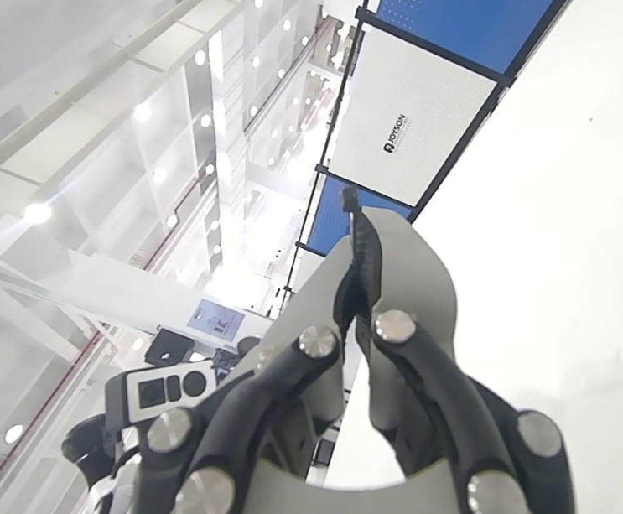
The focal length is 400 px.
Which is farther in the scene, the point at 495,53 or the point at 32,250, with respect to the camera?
the point at 32,250

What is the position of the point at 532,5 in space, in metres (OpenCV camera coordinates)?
(1.247, -1.404, 1.879)

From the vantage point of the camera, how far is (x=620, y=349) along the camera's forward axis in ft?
0.507

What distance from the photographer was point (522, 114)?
369 mm

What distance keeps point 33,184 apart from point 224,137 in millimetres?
3784

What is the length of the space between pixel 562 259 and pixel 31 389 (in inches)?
392.80

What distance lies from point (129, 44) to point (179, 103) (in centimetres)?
127.4

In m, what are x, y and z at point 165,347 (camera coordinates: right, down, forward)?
(-2.014, 1.296, 5.906)

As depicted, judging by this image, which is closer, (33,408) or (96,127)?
(96,127)

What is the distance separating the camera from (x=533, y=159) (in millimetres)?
307

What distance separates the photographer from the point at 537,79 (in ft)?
1.183

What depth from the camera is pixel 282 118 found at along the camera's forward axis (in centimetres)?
884.2

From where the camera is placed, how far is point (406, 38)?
2243 millimetres

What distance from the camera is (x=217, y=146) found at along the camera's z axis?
28.822ft

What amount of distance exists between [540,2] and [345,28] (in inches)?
332.82

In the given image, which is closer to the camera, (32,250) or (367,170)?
(367,170)

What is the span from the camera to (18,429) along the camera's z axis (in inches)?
321.79
